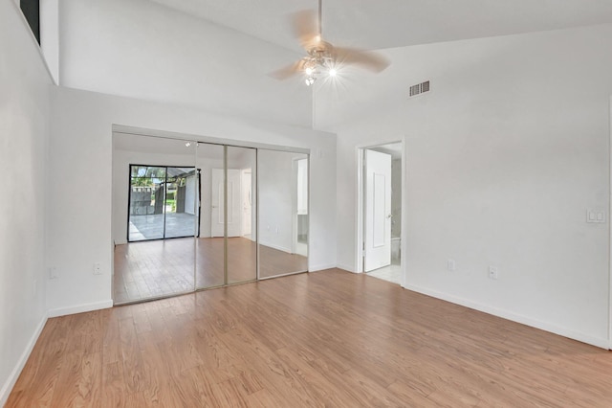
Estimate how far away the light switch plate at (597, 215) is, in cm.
251.2
